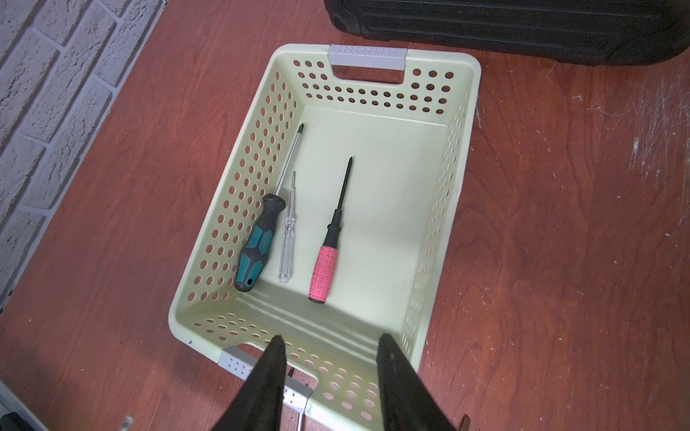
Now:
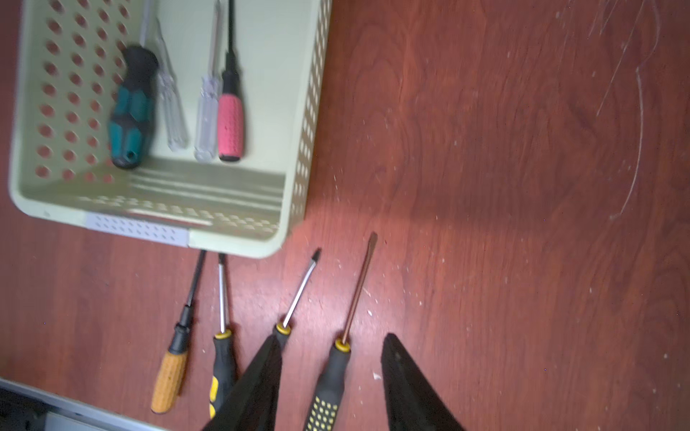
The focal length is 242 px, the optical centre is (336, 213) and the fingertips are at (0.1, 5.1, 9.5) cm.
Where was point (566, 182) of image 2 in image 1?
out of view
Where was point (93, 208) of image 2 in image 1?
[224, 343]
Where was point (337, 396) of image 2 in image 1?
out of view
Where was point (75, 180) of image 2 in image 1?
[206, 300]
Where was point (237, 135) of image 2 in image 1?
[326, 282]
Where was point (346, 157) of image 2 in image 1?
[439, 324]
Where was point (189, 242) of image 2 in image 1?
[306, 411]
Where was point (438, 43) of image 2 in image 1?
[537, 236]
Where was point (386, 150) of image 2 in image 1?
[483, 327]
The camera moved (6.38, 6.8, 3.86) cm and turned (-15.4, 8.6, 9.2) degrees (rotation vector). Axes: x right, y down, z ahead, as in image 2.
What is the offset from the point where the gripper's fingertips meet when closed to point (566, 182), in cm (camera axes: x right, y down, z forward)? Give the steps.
Match in image 1: out of view, so can't triangulate
Estimated depth ≈ 20.7 cm
Right of the camera ≈ 19.8 cm
Down from the camera ≈ -2.4 cm
From the fingertips = (right, down, depth) - fingertips = (19.8, -2.4, 20.7) - (0.1, 5.1, 9.5) = (19.7, -7.5, 11.2) cm
Would the fingertips close on that exact spot? no
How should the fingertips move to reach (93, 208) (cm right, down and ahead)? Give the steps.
Match in image 1: (224, 343)
Lens distortion: small
With the camera's turn undone = (224, 343) rotated by (15.4, -8.6, -9.2) degrees = (209, 292)
Shift in x = 209 - 93 = 116 px
Pixels from centre = 209 - 336 = -127 px
Depth = (focal length · move right - pixels from centre · move ahead) / shift = (242 · 6.38 - (-127) · 3.86) / 116 = (1543.96 - (-490.22)) / 116 = 2034.18 / 116 = 17.5 cm
Right of the camera = (x - centre x) · depth / focal length = (93 - 336) · 17.5 / 242 = -17.6 cm
Down from the camera = (y - centre y) · depth / focal length = (208 - 213) · 17.5 / 242 = -0.4 cm
From the fingertips = (right, down, depth) - fingertips = (-17.6, -0.4, 17.5) - (0.1, 5.1, 9.5) = (-17.7, -5.5, 8.0) cm
Would the fingertips close on that exact spot? no
